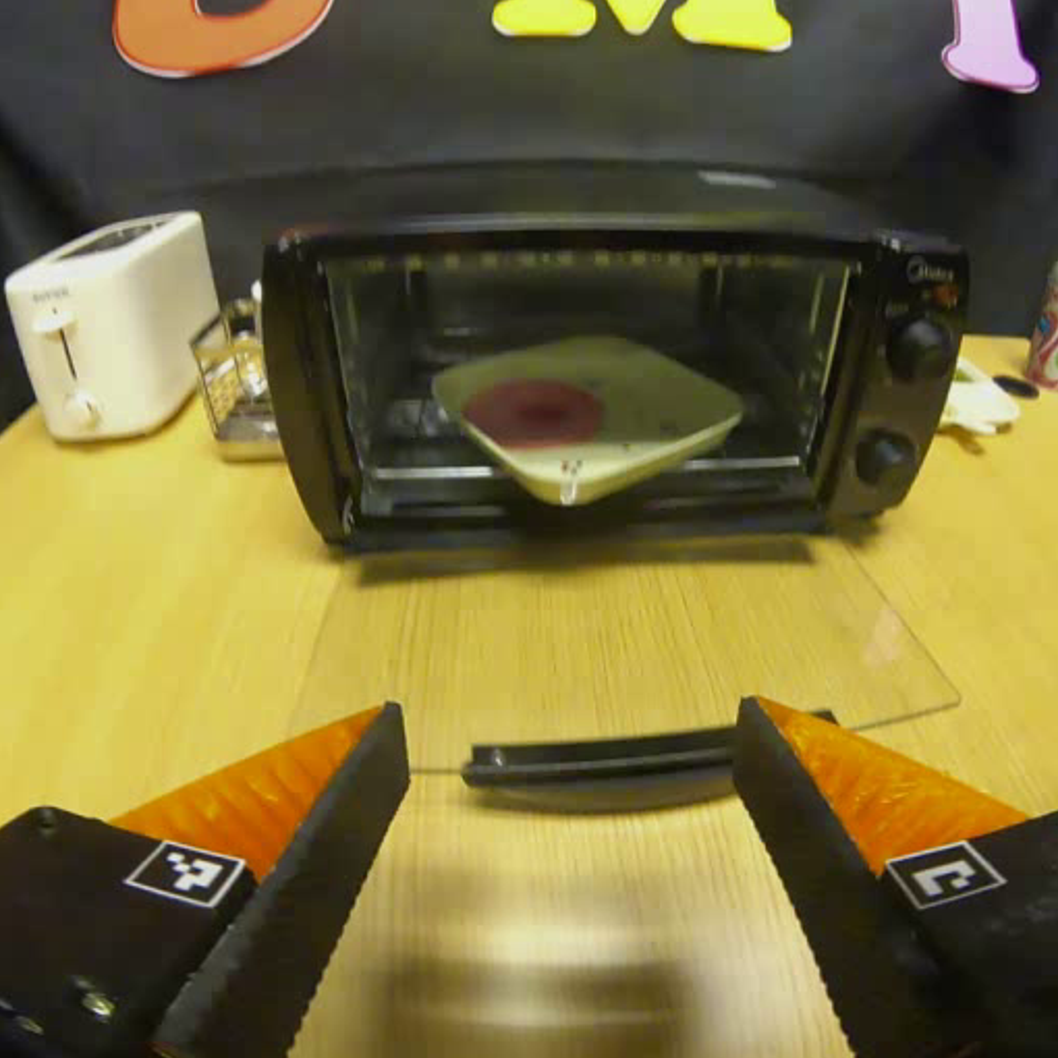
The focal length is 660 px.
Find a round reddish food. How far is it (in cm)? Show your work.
Position in the image: (534, 413)
Edge pixels: (465, 414), (602, 414)
Apparent span = 602 − 465 = 137 px
Physical span ≈ 7.1 cm
Distance from the camera = focal length × physical span ÷ apparent span = 660 × 7.1 ÷ 137 = 34.2 cm
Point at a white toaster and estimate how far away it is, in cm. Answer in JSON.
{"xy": [108, 299], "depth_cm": 35.6}
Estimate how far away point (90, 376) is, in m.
0.373
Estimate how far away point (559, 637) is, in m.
0.287
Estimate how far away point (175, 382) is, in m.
0.445
